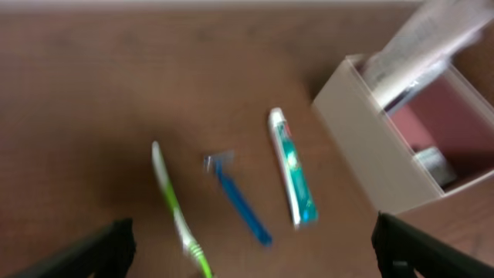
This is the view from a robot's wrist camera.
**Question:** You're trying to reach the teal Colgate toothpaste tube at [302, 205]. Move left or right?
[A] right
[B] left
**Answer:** [A]

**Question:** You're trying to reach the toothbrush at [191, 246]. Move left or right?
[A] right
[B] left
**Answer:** [B]

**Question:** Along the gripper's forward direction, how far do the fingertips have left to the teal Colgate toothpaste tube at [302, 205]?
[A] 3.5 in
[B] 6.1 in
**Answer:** [B]

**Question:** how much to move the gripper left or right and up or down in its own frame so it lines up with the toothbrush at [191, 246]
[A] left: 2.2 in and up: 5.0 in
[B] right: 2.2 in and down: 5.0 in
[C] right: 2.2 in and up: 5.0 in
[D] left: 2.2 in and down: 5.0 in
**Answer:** [D]

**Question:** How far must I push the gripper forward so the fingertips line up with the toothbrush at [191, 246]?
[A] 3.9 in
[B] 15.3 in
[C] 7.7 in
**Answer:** [A]

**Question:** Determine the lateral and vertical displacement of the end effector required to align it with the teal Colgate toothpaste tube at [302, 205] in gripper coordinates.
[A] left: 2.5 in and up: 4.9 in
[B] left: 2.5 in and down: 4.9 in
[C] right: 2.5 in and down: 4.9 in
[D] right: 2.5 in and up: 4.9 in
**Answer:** [C]

